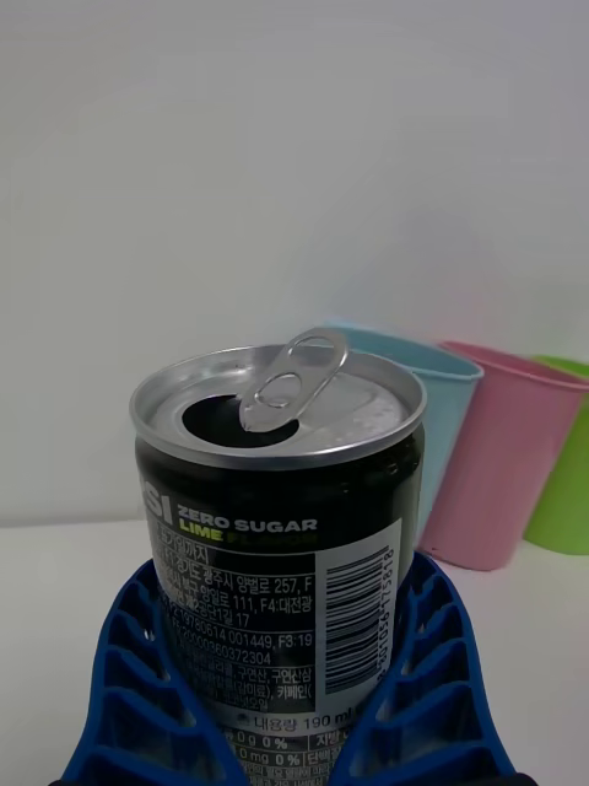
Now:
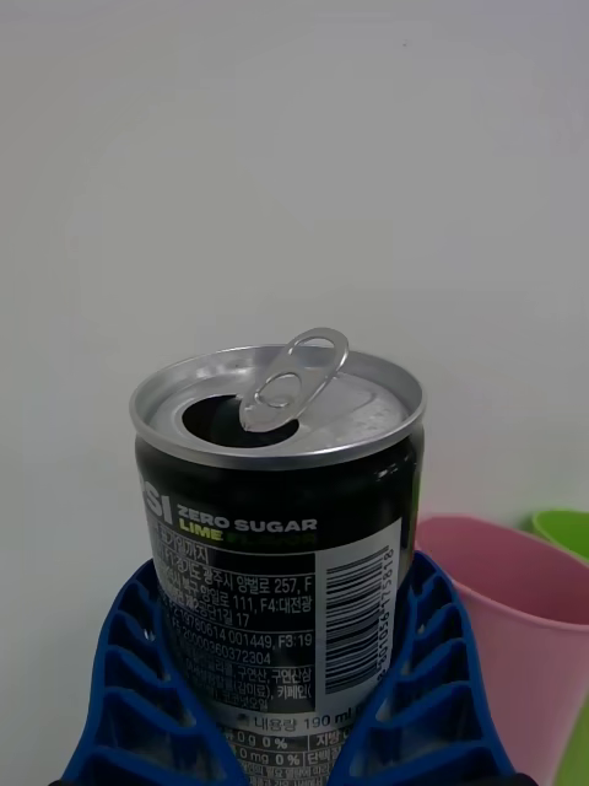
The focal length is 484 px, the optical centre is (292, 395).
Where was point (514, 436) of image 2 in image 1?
[524, 287]
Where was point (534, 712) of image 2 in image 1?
[524, 451]
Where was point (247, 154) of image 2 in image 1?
[345, 27]
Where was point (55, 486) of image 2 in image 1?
[203, 268]
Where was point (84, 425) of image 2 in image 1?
[223, 225]
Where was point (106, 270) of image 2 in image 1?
[246, 109]
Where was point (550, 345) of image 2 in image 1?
[558, 213]
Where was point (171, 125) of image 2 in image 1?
[295, 0]
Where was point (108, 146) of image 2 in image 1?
[254, 13]
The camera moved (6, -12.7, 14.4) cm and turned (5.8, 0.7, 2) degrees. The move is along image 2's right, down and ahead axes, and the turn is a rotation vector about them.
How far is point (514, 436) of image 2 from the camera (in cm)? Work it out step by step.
In image 1: (524, 287)
Lens distortion: small
Without the rotation = (524, 287) rotated by (-5.8, -0.7, -2) degrees = (510, 330)
Disparity in y = 330 - 436 = -106 px
Pixels from centre = 330 - 395 = -65 px
Depth = (focal length * move down - pixels from centre * move ahead) / disparity = (484 * (-12.7) - (-65) * 14.4) / (-106) = (-6146.8 - (-936)) / (-106) = -5210.8 / (-106) = 49.2 cm
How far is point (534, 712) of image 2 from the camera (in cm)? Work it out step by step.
In image 1: (524, 451)
Lens distortion: small
Without the rotation = (524, 451) rotated by (-5.8, -0.7, -2) degrees = (523, 493)
Disparity in y = 493 - 712 = -219 px
Pixels from centre = 493 - 395 = 98 px
Depth = (focal length * move down - pixels from centre * move ahead) / disparity = (484 * (-12.7) - 98 * 14.4) / (-219) = (-6146.8 - 1411.2) / (-219) = -7558 / (-219) = 34.5 cm
